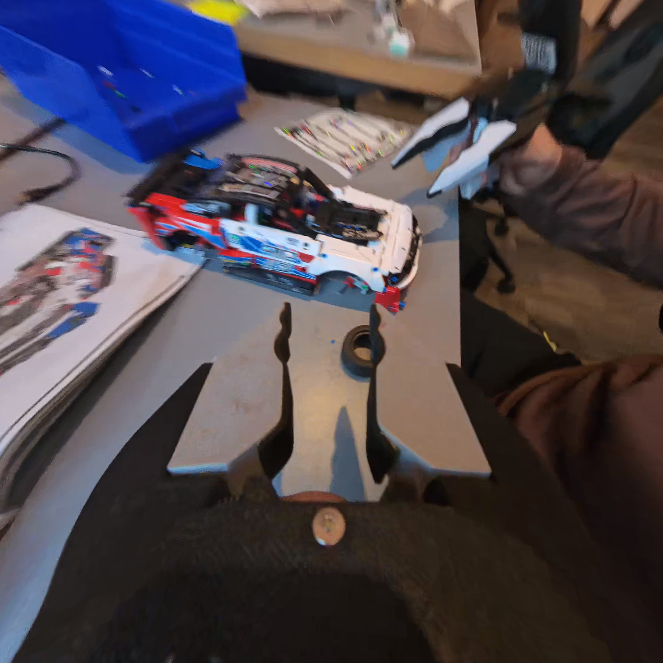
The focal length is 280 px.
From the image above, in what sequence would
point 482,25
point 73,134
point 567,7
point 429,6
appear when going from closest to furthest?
point 567,7, point 73,134, point 429,6, point 482,25

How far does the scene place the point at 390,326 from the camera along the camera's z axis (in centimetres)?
11.1

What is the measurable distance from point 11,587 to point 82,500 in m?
0.047

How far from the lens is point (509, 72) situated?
0.305 m

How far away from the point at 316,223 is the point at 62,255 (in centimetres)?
26.1

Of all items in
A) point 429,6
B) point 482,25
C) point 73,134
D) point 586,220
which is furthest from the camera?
point 482,25

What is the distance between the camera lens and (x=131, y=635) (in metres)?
0.039

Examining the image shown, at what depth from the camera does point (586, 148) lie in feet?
2.499

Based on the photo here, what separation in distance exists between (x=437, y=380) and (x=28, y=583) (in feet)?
0.849

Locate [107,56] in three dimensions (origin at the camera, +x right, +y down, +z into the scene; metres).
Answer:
(-0.385, -0.474, 0.478)

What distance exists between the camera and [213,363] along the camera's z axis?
3.65 inches

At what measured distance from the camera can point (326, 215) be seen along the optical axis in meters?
0.276

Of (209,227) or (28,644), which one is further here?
(209,227)

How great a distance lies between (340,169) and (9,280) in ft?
1.297

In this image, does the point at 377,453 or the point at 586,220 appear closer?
the point at 377,453

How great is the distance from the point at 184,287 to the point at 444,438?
0.935ft

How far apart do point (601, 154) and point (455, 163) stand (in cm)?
79.3

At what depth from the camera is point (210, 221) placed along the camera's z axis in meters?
0.262

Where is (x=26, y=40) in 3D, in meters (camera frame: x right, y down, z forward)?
(-0.326, -0.311, 0.298)

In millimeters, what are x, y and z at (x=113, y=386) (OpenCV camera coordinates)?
(-176, 45, 225)

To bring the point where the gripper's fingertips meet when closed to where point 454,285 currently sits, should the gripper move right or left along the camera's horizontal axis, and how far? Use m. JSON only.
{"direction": "right", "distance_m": 0.139}

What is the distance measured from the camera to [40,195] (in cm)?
31.9

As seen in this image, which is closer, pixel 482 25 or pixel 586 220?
pixel 586 220

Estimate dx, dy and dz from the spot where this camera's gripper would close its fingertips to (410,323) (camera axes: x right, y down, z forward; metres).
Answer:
(0.080, 0.006, 0.132)

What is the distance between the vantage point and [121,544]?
0.051 metres

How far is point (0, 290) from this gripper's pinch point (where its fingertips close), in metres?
0.322

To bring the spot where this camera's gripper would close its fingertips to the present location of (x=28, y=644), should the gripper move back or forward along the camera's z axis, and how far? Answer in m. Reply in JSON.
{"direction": "back", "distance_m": 0.111}
